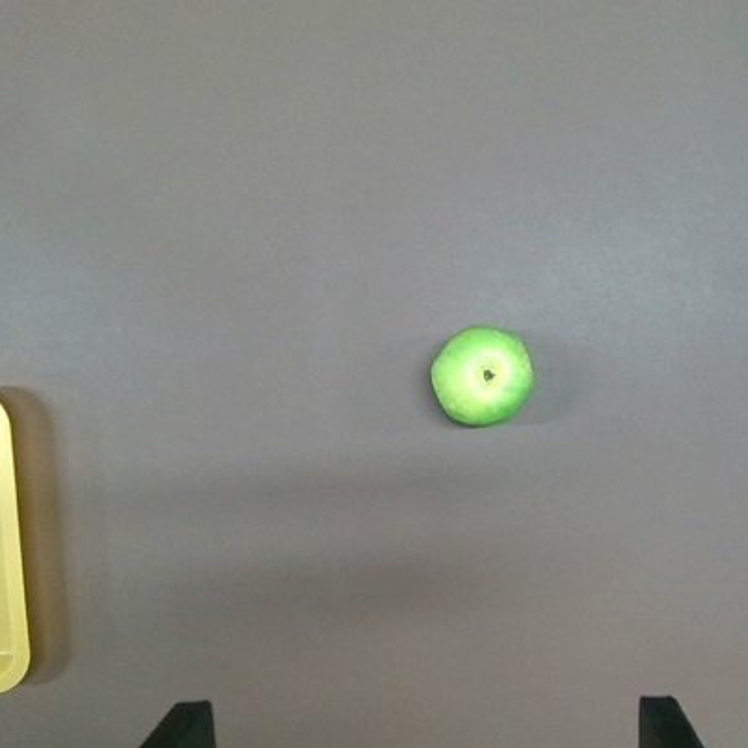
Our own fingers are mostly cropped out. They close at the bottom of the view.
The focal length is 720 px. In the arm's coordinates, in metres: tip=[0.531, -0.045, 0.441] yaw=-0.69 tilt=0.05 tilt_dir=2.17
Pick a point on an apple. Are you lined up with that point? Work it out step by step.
Apple: pixel (480, 373)
Going straight down, the gripper lands at: (482, 466)
Offset right in the picture ≈ 0.001 m
Offset up in the picture ≈ 0.077 m
Picture right, in the arm's axes = (cos(yaw), sin(yaw)) = (cos(-0.69), sin(-0.69)) = (0.771, -0.637)
Picture up, in the arm's axes = (-sin(yaw), cos(yaw)) = (0.637, 0.771)
Move = offset right × picture right + offset up × picture up = 0.001 × (0.771, -0.637) + 0.077 × (0.637, 0.771) = (0.050, 0.059) m
Goal = tip + move = (0.531, -0.045) + (0.050, 0.059) = (0.581, 0.014) m
Distance to move = √(0.050² + 0.059²) = 0.077 m
Lined up (within 0.02 m)? 0.077 ≥ 0.02, so no
